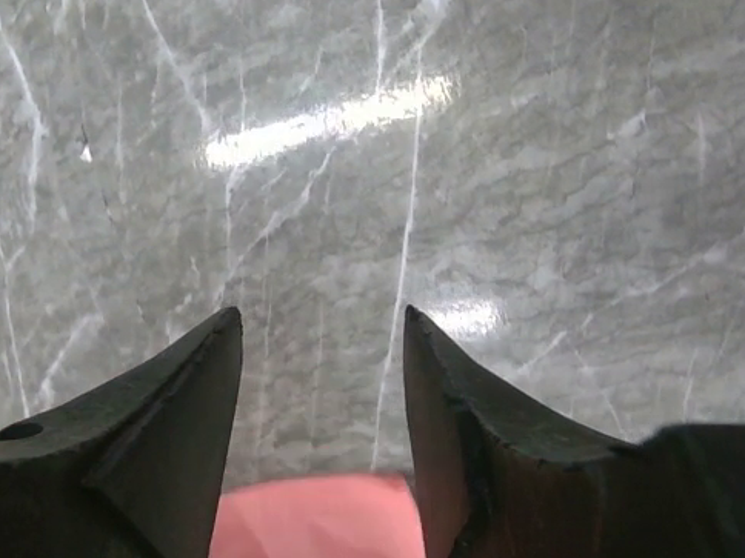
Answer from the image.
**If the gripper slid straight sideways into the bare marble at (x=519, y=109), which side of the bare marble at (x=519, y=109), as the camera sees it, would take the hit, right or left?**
Left

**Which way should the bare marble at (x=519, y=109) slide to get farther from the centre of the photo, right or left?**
Right

